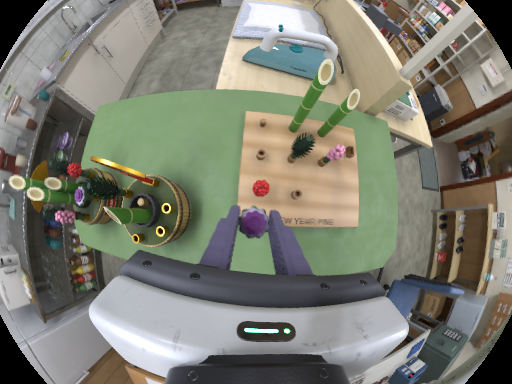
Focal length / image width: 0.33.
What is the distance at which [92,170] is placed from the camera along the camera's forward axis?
257 millimetres

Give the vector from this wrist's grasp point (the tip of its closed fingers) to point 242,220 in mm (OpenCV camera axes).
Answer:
(-12, 1, -22)

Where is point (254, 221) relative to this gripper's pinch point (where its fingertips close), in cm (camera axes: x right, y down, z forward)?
(0.1, 0.2, -2.2)

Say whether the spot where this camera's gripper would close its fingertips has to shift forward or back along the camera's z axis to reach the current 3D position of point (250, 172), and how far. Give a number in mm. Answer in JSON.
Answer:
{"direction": "forward", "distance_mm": 136}

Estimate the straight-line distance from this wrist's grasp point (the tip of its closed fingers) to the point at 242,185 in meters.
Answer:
0.141

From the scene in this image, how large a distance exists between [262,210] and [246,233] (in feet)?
0.103

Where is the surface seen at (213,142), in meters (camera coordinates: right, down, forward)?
(-0.092, -0.108, 0.353)

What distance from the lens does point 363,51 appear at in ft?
1.085

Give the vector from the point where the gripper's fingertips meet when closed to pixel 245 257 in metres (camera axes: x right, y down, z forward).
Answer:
(-0.019, 0.103, 0.123)

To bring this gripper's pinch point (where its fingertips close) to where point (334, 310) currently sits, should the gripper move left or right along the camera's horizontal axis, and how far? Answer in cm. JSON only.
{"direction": "right", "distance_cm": 3.3}

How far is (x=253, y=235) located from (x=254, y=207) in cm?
3.2

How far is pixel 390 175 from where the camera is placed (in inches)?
14.85

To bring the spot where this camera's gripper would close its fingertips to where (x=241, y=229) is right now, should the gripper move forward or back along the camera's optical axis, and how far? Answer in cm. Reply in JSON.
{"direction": "back", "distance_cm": 2.0}

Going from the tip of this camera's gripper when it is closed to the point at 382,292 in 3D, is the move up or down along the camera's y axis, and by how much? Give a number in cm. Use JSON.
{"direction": "down", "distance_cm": 2.0}

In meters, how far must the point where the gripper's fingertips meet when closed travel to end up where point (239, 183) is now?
0.144

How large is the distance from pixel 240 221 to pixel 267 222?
0.099 ft

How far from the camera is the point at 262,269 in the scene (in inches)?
12.93

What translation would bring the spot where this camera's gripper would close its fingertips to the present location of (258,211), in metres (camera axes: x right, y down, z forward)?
(0.005, -0.008, -0.015)

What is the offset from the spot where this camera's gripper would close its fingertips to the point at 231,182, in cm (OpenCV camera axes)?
(-4.8, -5.0, 14.0)

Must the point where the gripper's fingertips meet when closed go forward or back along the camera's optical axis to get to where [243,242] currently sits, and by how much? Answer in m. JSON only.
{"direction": "forward", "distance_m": 0.127}
